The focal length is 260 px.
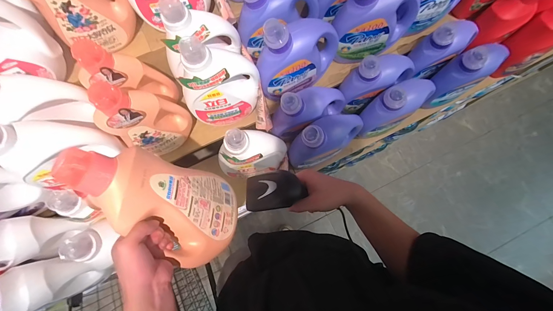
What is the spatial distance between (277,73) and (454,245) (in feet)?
1.70

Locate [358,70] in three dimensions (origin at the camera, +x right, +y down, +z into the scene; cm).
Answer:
(23.4, -24.1, 74.2)

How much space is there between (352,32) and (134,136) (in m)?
0.63

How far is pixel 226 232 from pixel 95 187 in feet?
0.76

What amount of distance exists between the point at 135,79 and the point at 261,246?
1.685ft

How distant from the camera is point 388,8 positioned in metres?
0.70

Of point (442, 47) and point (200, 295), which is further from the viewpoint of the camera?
point (200, 295)

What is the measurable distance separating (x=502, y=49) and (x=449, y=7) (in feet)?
0.75

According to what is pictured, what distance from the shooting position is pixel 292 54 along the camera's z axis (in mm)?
642

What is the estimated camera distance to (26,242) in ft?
2.07

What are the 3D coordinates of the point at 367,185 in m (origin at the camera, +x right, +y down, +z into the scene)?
(0.625, 0.210, 1.804)

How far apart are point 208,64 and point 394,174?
160.6 cm

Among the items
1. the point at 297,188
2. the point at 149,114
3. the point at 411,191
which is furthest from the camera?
the point at 411,191

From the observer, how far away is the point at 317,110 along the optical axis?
71.6 cm

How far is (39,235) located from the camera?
25.98 inches

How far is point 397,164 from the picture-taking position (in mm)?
1825

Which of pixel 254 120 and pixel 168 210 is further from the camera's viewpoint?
pixel 254 120

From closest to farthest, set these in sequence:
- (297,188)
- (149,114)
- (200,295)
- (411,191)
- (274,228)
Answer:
(297,188)
(149,114)
(200,295)
(274,228)
(411,191)

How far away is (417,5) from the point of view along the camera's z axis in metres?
0.70

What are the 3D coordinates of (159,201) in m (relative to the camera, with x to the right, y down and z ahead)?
(-0.185, 0.072, 0.414)

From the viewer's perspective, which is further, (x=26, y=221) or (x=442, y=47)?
(x=442, y=47)

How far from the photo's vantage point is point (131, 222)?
1.277ft

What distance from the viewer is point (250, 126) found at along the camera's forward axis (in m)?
0.82
